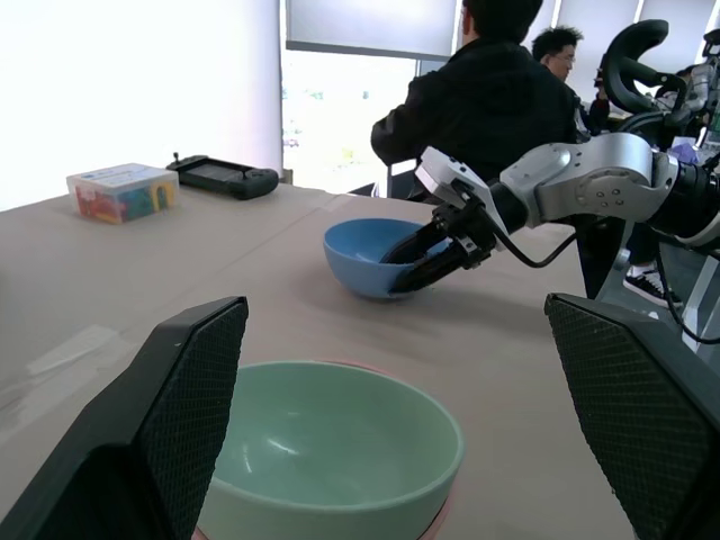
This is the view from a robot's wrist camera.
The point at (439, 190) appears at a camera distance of 38 cm.
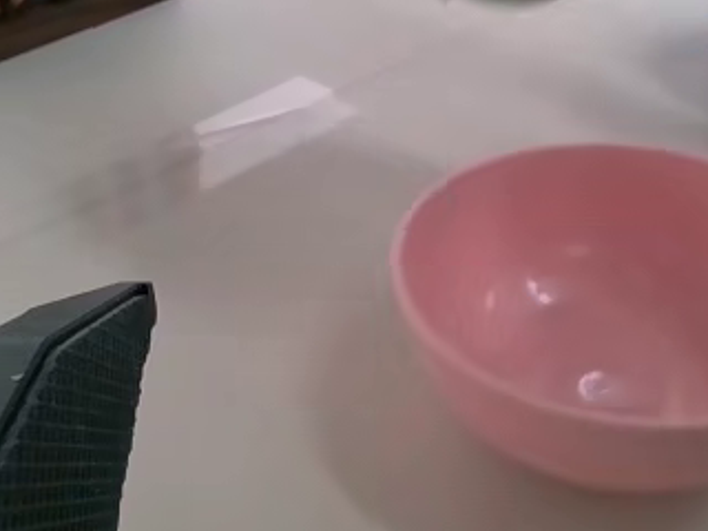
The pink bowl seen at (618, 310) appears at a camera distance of 30 cm.
